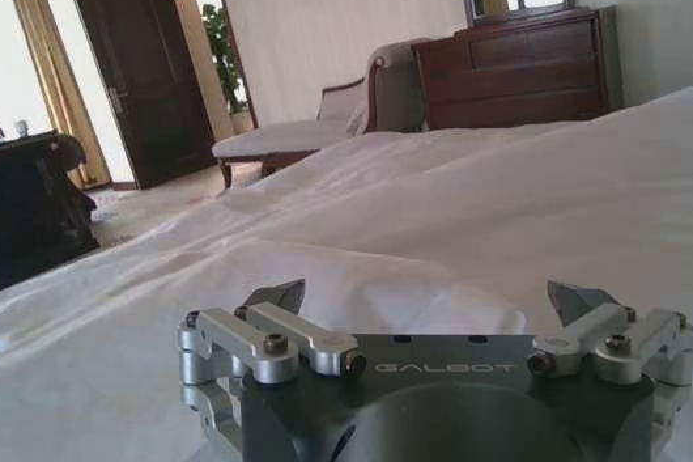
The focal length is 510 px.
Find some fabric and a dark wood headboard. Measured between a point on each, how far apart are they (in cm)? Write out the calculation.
Fabric: at (64, 104), depth ≈ 483.3 cm
Dark wood headboard: at (544, 70), depth ≈ 286.1 cm
Difference in the image plane ≈ 401.3 cm
Depth difference = 483.3 - 286.1 = 197.2 cm
Total distance = sqrt(difference in the image plane^2 + depth difference^2) = sqrt(401.3^2 + 197.2^2) = 447.1 cm
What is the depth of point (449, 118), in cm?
326.8
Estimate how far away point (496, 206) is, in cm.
59.3
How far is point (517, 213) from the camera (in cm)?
59.9
